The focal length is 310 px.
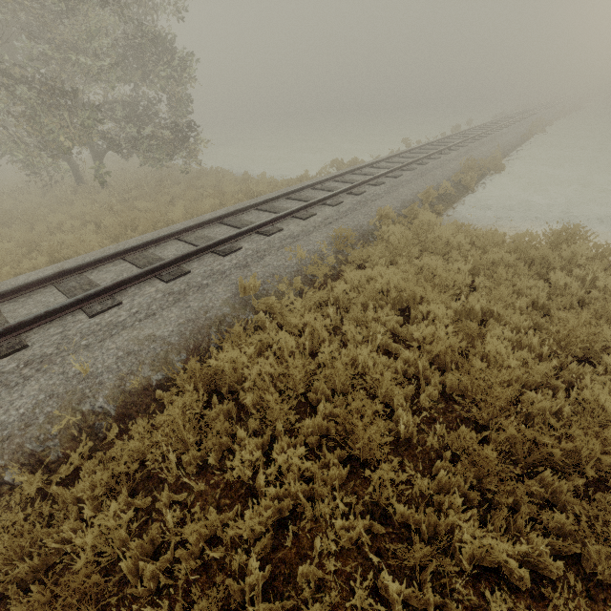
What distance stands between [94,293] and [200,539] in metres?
4.48

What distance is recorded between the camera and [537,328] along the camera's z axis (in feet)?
17.0

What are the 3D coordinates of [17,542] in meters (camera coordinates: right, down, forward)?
(-2.56, 2.11, 2.71)

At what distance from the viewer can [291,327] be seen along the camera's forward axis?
5363 mm

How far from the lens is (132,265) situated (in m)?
6.75

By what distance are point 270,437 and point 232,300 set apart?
2663 millimetres

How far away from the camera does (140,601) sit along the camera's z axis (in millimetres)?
2594

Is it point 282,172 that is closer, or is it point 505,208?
point 505,208

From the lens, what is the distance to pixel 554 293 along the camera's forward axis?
5.75 m

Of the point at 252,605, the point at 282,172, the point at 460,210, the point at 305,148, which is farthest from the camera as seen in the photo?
the point at 305,148

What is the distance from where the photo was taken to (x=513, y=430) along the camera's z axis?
309cm

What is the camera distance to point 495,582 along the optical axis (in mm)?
2596

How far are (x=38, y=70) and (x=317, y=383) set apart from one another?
13.1 m

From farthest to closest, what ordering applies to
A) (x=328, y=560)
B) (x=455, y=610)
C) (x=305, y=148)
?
1. (x=305, y=148)
2. (x=328, y=560)
3. (x=455, y=610)

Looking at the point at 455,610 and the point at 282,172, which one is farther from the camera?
the point at 282,172

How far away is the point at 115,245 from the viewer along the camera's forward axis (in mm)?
8289

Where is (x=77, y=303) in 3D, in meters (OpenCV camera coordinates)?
(-3.94, -0.04, 5.29)

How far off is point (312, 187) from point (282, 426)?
9.59 m

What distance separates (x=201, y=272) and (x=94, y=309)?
1.96 metres

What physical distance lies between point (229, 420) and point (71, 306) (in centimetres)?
357

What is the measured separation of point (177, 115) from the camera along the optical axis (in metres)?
15.2

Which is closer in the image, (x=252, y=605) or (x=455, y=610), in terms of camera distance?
(x=455, y=610)
